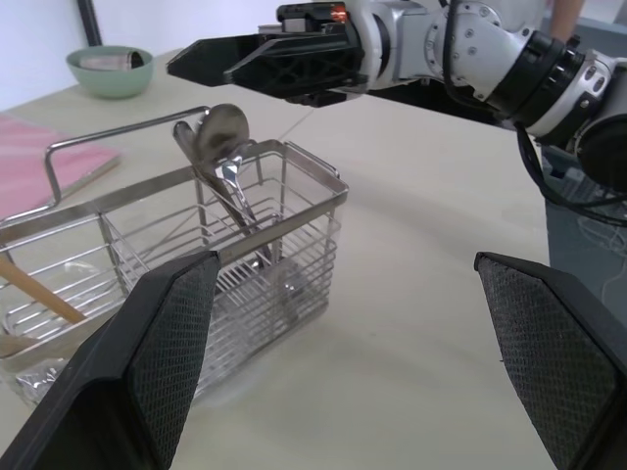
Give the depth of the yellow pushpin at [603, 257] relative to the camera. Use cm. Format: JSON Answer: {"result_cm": null}
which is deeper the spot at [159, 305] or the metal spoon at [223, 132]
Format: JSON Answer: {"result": "metal spoon at [223, 132]"}
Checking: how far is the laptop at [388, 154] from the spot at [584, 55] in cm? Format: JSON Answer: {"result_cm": null}
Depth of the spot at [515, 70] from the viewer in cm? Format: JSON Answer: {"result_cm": 25.1}
